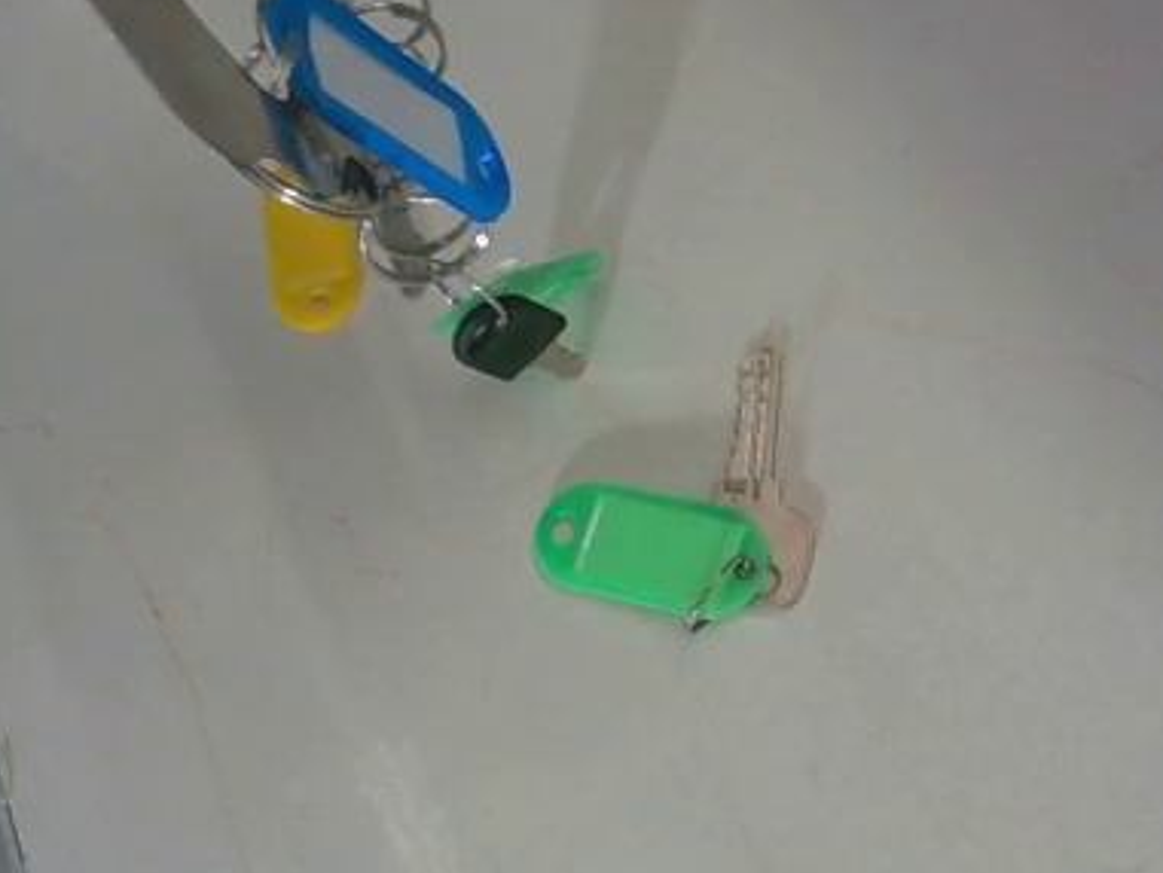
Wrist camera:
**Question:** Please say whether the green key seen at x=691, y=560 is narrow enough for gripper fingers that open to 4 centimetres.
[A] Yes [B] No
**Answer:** [A] Yes

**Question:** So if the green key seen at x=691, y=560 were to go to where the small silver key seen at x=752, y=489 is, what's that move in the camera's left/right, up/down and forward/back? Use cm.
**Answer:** Right 1.2 centimetres, up 1.3 centimetres, forward 0.3 centimetres.

